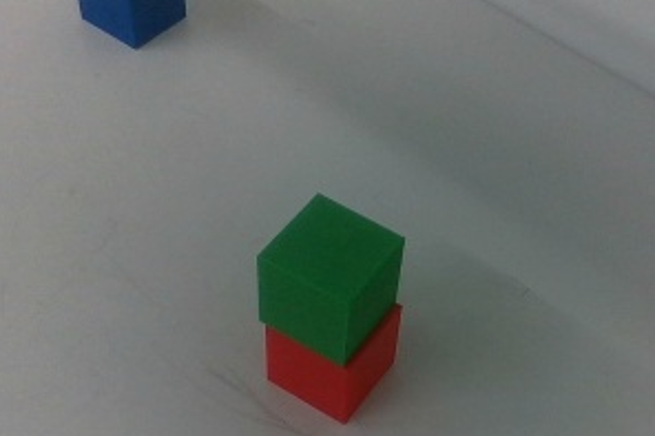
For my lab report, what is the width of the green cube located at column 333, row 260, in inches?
2.6 in, roughly.

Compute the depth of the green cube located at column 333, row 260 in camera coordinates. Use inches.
Maybe 17.8 in.

